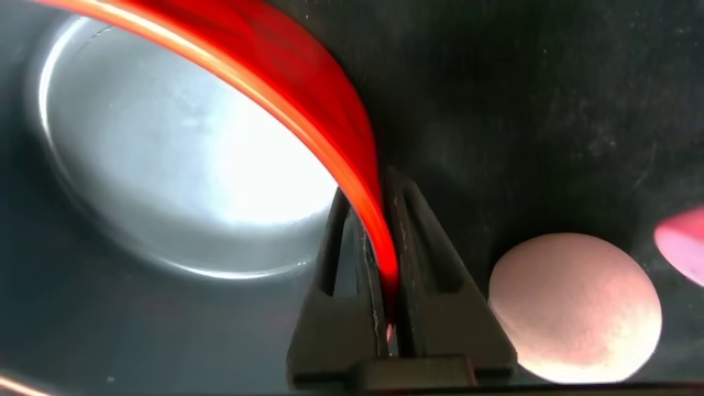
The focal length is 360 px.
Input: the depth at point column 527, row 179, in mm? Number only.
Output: 144
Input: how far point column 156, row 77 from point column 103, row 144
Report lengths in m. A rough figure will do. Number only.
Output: 0.04
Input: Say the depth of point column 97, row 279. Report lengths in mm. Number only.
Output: 155
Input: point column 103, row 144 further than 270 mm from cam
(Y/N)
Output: N
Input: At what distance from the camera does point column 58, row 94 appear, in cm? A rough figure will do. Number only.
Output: 13
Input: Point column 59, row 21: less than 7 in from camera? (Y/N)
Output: Y
